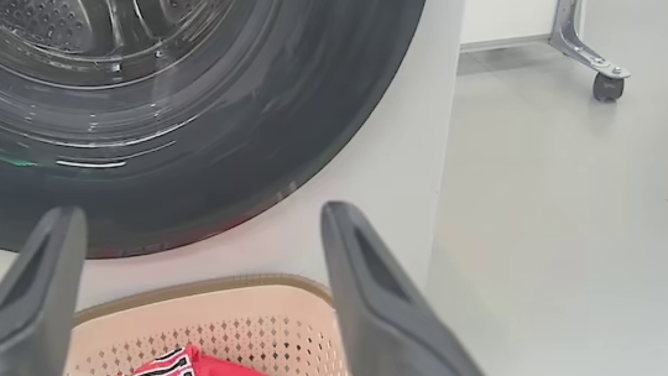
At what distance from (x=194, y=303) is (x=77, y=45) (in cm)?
25.9

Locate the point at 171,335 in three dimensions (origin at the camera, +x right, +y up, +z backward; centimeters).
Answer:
(-15.2, -14.1, -56.5)

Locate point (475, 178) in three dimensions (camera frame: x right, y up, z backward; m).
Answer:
(0.234, 0.016, -1.112)

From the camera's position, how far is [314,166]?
1.600 feet

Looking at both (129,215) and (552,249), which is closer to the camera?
(129,215)

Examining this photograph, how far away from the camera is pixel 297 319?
575 millimetres

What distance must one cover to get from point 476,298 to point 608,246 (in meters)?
0.278

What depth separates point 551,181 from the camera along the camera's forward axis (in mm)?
1130

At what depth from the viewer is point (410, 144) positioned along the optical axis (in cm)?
56.0

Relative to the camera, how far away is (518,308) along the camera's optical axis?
845 mm

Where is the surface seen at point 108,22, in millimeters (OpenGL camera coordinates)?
(-181, 134, -465)

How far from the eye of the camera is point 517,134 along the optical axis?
123.8 centimetres

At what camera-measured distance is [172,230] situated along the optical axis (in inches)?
19.21

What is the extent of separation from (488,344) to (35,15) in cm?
61.8

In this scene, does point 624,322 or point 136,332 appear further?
point 624,322

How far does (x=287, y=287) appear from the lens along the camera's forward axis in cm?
57.3

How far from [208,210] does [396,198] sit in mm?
187

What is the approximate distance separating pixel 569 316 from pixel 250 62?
58.1 cm

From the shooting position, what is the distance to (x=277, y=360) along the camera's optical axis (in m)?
0.583

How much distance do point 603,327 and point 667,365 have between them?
0.075 metres
